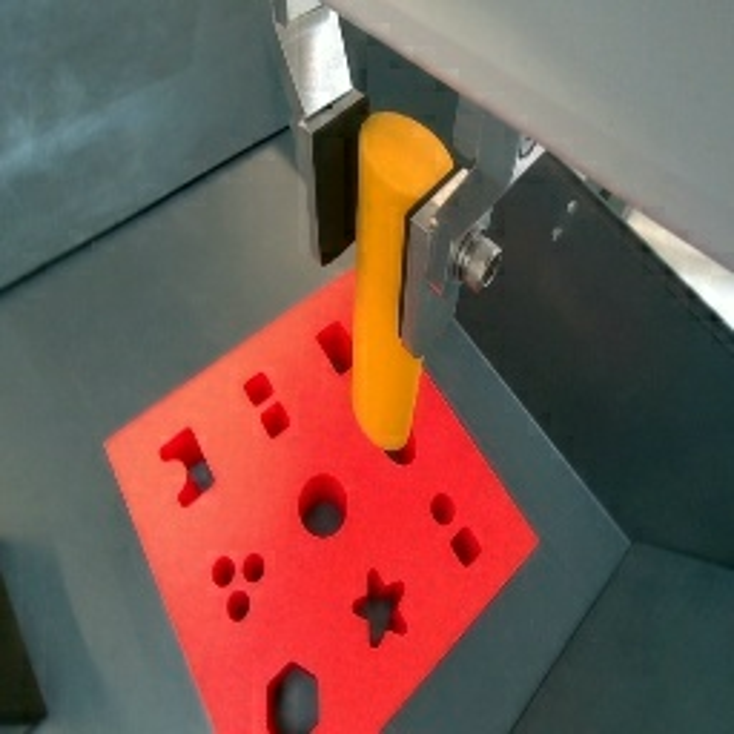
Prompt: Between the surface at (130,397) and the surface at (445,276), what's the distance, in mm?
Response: ~363 mm

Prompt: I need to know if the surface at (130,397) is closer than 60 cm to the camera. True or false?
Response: true

